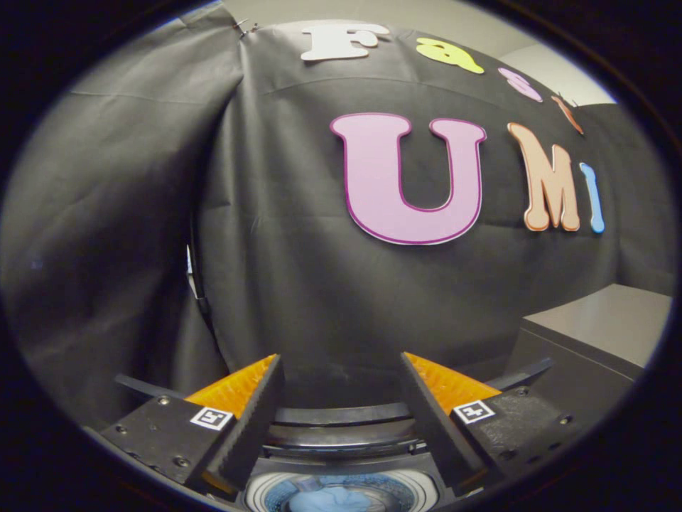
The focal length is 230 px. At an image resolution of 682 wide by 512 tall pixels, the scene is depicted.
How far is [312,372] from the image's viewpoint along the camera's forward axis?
35.5 cm

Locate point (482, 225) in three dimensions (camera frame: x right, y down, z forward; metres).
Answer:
(0.234, -0.060, 0.334)

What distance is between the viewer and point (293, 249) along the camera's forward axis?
0.348m

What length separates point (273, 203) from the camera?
1.126 ft

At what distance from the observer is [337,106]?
0.321 metres

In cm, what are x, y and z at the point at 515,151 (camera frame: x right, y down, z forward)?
(33.3, -23.6, 30.9)

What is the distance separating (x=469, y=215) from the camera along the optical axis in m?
0.331

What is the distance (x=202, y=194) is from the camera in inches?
12.63

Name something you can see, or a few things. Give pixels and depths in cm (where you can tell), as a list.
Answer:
- washing machine (341, 427)
- grey box-like cabinet (600, 334)
- black cloth wall (309, 270): 35.0 cm

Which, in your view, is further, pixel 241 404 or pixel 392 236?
pixel 392 236

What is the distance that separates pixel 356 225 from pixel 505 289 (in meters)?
0.297

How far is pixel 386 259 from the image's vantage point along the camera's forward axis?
349 millimetres

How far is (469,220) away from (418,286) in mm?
148

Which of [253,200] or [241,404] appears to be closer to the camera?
[241,404]

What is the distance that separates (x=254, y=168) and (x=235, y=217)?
0.096 meters

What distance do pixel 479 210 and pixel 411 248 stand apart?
143 mm

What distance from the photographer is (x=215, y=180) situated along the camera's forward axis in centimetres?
32.0

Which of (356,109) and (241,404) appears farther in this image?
(356,109)
